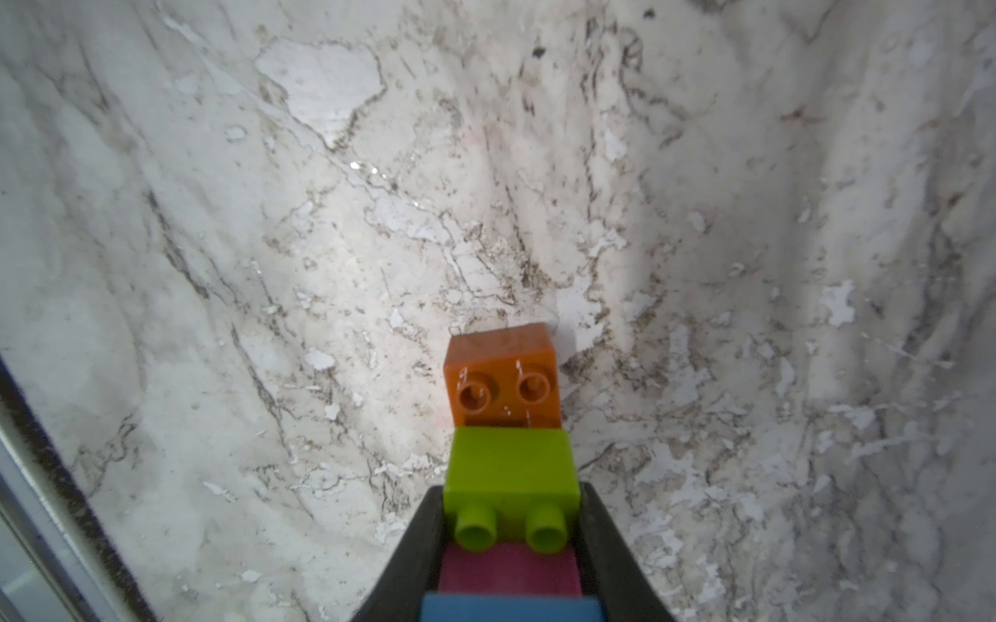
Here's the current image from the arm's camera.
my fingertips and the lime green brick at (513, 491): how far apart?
Around 17 mm.
